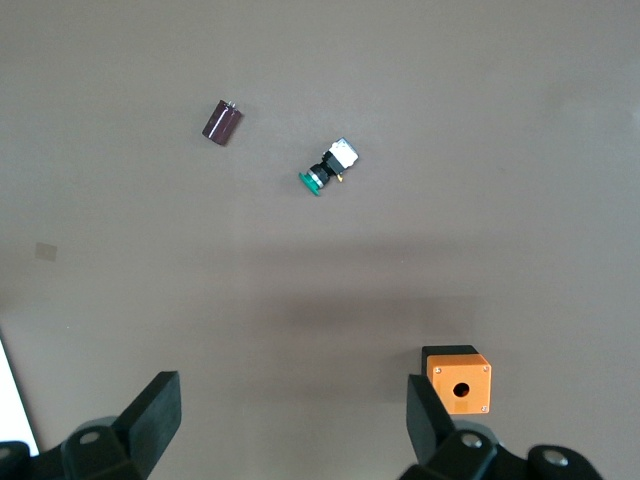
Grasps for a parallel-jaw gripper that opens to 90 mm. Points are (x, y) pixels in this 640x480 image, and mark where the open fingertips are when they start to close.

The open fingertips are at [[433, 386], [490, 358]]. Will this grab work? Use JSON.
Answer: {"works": true}

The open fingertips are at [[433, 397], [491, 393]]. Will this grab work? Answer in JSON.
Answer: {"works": true}

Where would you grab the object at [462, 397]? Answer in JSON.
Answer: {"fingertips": [[434, 389], [490, 357]]}

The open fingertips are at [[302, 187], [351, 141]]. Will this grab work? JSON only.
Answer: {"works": true}

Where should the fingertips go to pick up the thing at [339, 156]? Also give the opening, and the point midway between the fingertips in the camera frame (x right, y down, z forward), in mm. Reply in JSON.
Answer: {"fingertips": [[315, 152], [345, 186]], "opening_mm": 61, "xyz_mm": [11, -97, 522]}

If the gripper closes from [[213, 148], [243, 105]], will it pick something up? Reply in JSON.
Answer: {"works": true}

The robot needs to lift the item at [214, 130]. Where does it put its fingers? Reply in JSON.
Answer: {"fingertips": [[207, 113], [240, 134]]}

